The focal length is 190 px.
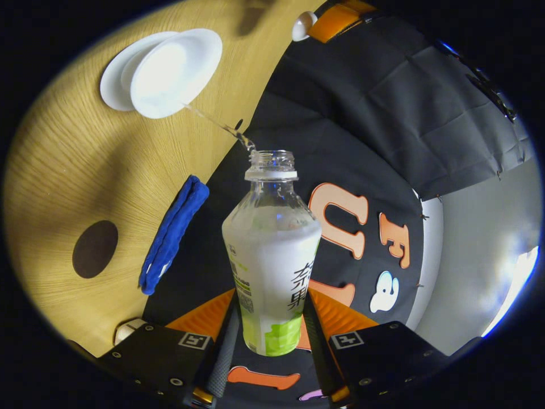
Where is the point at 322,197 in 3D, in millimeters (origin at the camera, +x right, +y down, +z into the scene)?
(186, -31, 663)

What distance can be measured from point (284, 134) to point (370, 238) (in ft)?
2.091

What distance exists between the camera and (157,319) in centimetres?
38.0

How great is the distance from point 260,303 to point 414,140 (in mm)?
1105

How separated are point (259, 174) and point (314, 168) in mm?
638

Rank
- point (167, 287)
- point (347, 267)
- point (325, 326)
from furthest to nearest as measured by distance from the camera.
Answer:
point (347, 267)
point (167, 287)
point (325, 326)

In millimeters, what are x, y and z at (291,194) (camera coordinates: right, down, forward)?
(10, -6, 99)

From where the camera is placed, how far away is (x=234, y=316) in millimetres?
98

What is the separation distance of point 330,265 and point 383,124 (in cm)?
77.9

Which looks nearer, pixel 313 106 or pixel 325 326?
pixel 325 326

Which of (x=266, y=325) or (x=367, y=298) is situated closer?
(x=266, y=325)

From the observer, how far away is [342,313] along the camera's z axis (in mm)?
89

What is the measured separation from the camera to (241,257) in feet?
0.292

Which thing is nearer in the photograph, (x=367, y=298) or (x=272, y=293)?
(x=272, y=293)

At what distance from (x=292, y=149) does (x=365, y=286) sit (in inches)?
28.47

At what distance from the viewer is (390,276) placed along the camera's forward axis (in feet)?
2.412

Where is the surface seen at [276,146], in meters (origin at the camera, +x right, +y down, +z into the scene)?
(0.015, -0.255, 0.671)

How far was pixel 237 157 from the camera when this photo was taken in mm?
638

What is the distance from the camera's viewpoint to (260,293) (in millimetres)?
94

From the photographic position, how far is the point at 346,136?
0.743 meters

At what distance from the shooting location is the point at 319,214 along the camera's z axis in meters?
0.636

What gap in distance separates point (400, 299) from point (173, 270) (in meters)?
1.170

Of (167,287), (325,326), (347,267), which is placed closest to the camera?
(325,326)
